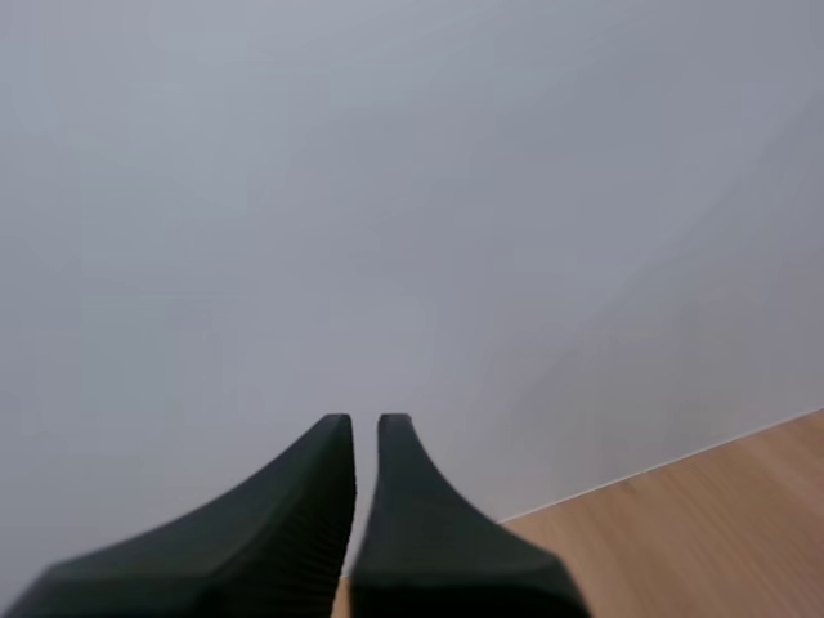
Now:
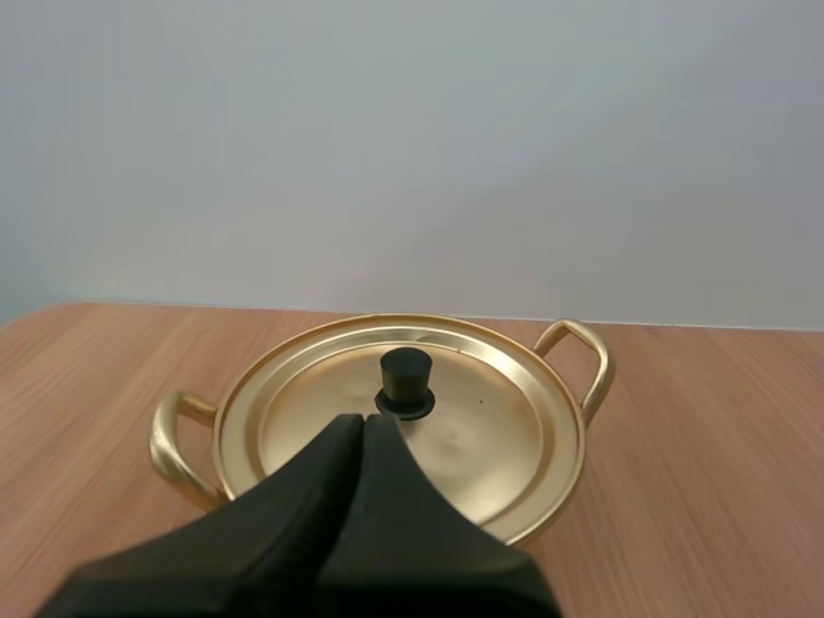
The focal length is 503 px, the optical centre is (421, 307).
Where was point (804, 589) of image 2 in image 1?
out of view
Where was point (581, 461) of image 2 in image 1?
out of view
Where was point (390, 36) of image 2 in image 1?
[346, 401]
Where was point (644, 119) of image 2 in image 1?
[569, 371]
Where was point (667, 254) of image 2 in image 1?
[619, 435]
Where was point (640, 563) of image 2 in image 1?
out of view
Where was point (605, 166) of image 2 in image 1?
[550, 407]
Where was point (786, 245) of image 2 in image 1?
[708, 395]
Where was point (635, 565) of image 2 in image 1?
out of view
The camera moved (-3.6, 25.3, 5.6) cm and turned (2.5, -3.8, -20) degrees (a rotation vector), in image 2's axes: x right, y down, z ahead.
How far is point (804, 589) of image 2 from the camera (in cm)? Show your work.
In image 1: out of view, so can't triangulate
Estimated depth: about 23.7 cm
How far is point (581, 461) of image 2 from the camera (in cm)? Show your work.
In image 1: out of view, so can't triangulate
Estimated depth: about 20.5 cm
